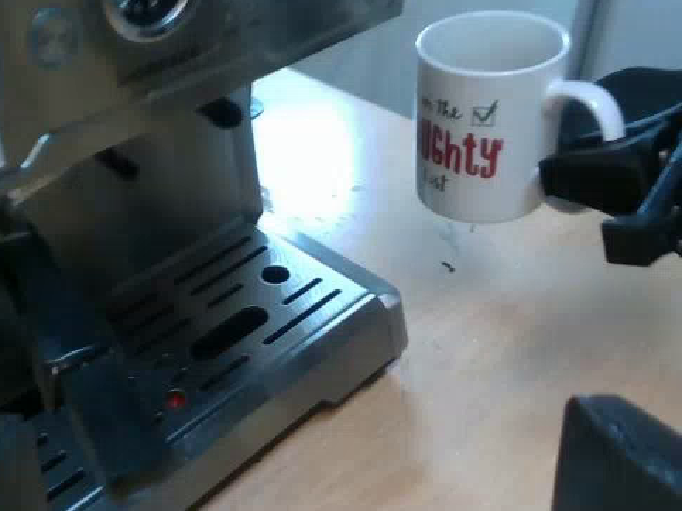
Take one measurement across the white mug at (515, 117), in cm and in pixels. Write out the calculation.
True size ≈ 10.9 cm
Edges: (415, 117), (621, 117)
Size in the image = 621 − 415 = 206 px
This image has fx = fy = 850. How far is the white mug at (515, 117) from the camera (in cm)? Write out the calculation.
Depth = focal length × true size / size in the image = 850 × 10.9 / 206 = 45.0 cm
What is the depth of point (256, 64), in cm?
35.5
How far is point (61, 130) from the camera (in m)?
0.296
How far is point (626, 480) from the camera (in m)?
0.099
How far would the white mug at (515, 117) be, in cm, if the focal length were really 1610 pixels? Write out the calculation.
Depth = focal length × true size / size in the image = 1610 × 10.9 / 206 = 85.2 cm
